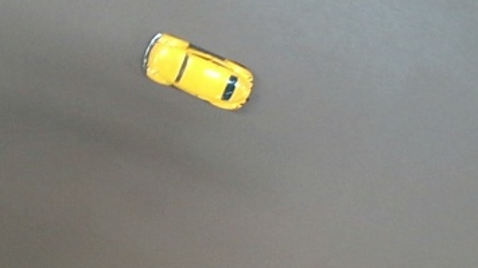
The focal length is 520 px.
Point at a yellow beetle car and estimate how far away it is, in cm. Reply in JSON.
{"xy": [174, 62], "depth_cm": 49.2}
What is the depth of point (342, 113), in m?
0.529
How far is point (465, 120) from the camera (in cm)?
52.3
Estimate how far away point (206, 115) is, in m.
0.539
